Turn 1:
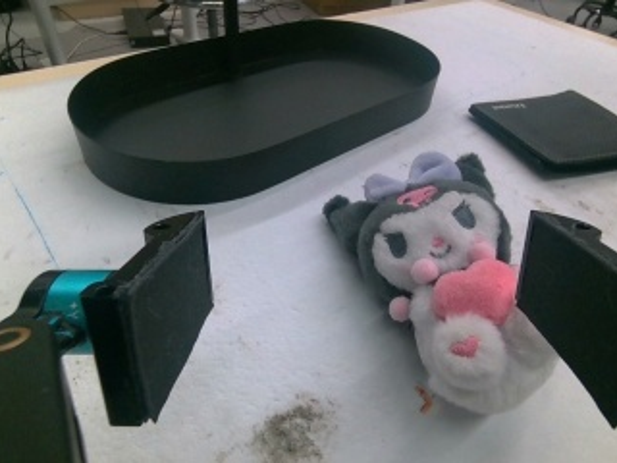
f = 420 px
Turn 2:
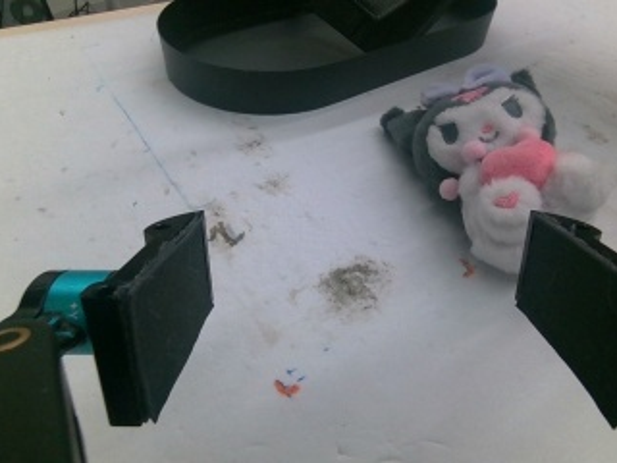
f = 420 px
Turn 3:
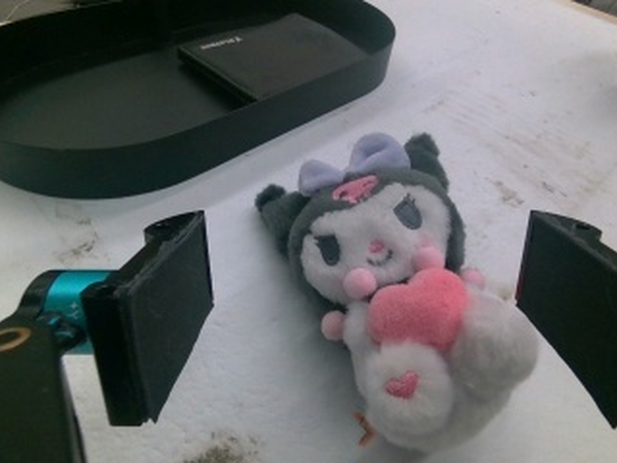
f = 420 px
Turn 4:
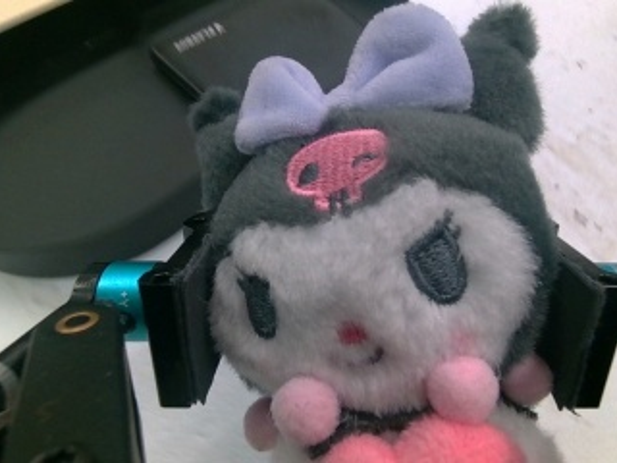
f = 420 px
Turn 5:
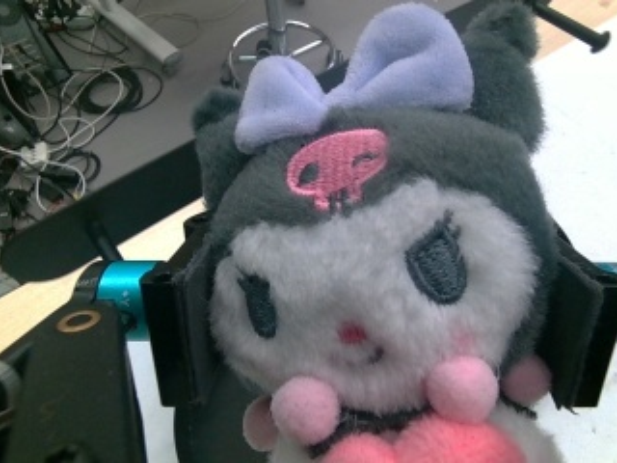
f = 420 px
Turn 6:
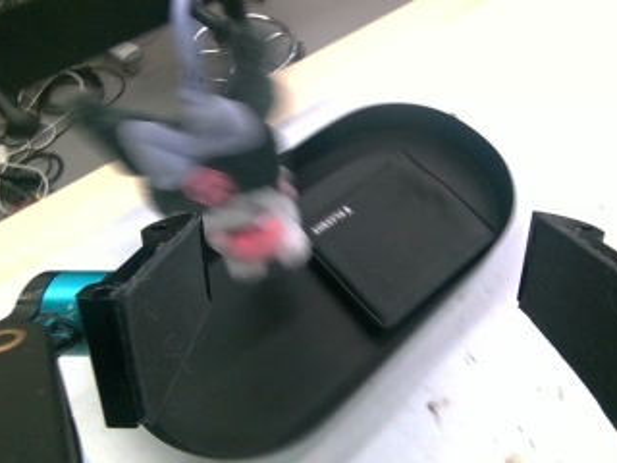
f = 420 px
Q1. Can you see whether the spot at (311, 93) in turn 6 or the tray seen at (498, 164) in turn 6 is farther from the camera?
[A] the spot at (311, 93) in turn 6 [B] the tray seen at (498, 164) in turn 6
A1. A

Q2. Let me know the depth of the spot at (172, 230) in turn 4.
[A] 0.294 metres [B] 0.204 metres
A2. B

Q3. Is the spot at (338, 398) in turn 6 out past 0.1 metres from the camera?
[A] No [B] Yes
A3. B

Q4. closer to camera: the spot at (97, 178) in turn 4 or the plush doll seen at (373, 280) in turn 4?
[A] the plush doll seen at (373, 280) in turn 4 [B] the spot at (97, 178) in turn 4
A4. A

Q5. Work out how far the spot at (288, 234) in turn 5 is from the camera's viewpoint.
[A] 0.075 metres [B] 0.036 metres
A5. A

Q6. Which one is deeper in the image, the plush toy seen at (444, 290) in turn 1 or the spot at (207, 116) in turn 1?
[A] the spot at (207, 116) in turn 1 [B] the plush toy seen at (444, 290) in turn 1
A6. A

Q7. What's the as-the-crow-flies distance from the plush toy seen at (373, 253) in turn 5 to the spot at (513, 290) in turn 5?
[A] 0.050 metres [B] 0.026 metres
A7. B

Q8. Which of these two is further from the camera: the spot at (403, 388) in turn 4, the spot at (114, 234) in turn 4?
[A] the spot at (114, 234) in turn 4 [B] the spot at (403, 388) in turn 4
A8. A

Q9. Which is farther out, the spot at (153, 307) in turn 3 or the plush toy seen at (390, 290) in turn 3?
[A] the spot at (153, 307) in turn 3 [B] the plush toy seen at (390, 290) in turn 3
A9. B

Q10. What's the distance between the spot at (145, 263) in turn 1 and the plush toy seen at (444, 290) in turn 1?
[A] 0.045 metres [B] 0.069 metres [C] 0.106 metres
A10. C

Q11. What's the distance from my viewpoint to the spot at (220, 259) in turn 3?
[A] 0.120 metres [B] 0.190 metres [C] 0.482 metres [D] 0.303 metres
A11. B

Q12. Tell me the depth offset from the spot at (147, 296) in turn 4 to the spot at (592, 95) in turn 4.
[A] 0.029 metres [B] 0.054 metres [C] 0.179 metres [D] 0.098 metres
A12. C

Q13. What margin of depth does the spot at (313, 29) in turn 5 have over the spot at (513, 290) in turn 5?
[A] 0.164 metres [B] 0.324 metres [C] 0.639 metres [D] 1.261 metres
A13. D

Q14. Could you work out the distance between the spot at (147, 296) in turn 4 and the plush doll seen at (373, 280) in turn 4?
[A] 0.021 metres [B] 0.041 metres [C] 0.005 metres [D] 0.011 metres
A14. B

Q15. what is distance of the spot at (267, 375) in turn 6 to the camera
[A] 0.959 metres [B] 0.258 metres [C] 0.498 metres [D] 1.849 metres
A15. B

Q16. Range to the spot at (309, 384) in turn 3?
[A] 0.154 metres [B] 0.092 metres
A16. A

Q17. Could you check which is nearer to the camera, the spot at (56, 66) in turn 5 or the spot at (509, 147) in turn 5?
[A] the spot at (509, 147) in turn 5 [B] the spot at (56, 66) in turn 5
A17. A

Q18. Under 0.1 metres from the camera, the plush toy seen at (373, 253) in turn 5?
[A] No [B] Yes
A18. B

